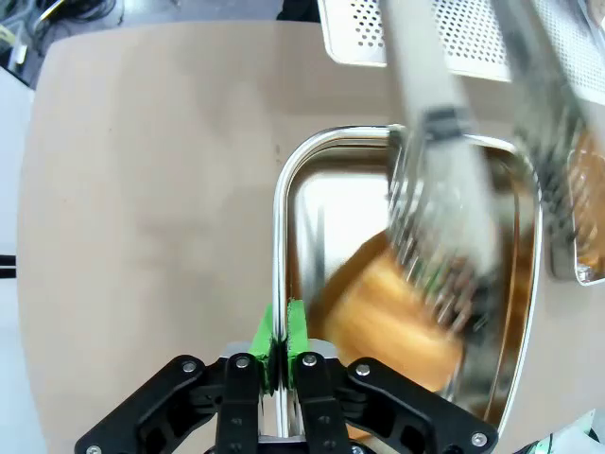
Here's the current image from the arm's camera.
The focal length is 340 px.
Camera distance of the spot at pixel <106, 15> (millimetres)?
1179 millimetres

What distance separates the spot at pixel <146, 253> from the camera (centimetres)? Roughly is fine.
33 centimetres

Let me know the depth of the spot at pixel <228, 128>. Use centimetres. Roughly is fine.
35 centimetres

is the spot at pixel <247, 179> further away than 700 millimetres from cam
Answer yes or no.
No

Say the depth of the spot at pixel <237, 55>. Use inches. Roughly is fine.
14 inches

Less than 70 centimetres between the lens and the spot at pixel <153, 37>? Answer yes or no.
Yes

